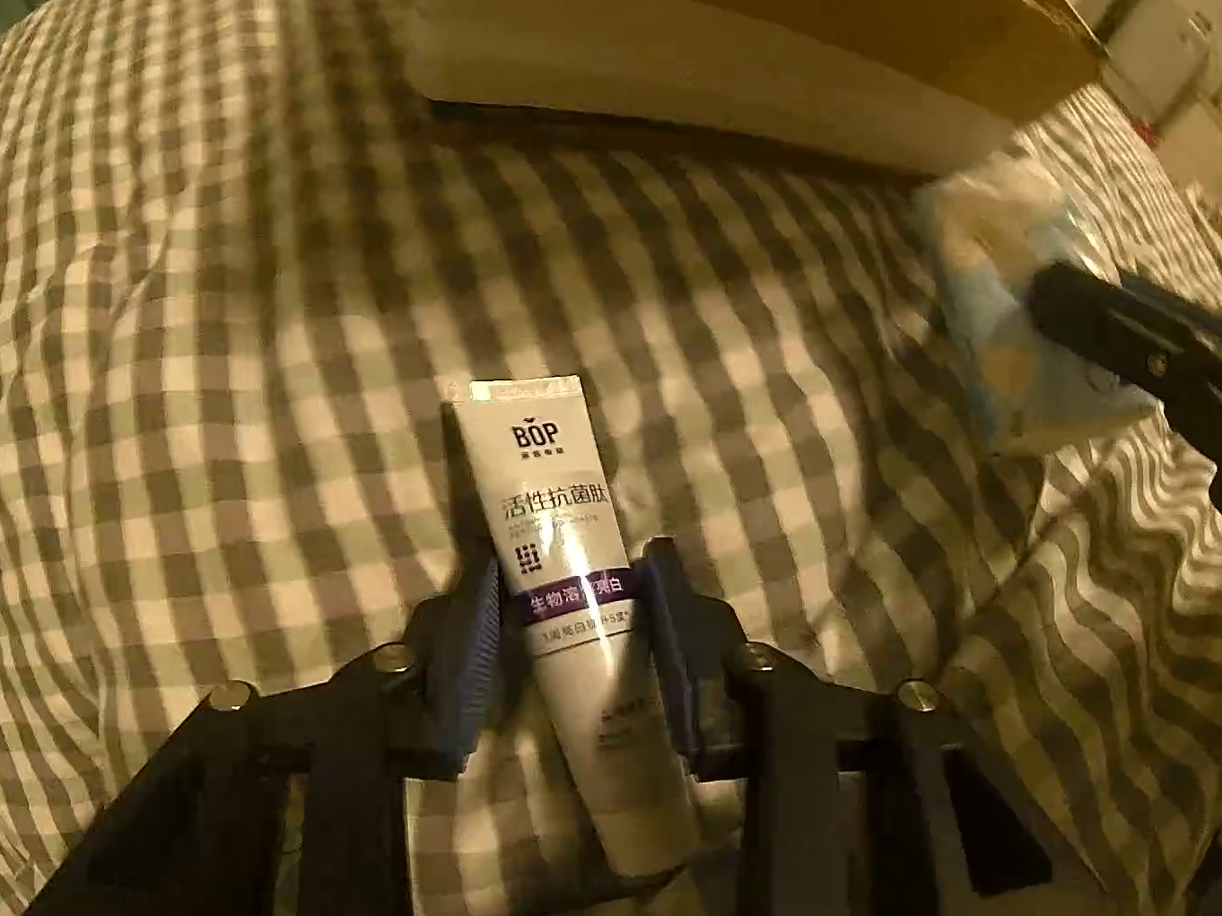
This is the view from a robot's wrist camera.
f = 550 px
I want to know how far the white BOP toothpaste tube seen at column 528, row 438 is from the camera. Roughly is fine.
11 cm
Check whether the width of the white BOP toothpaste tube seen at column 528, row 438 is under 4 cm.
yep
